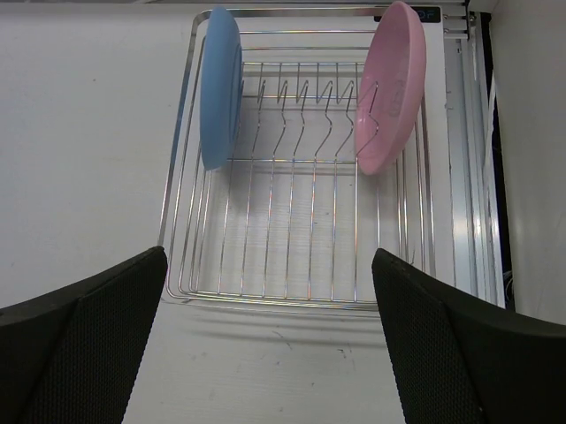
Estimate how far from the lens the point at x=66, y=299 is. Answer in millimetres. No need to be exact. Write numbers in words.
=> eighty-seven millimetres
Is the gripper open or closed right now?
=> open
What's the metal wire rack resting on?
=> a white surface
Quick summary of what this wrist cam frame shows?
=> A wire dish rack on a white surface holds a blue plate and a pink plate standing upright at opposite sides, with two dark gripper fingers in the foreground.
If you measured from the camera, would the light blue plate near x=220, y=84 or the pink plate near x=392, y=87 be closer?
=> the light blue plate
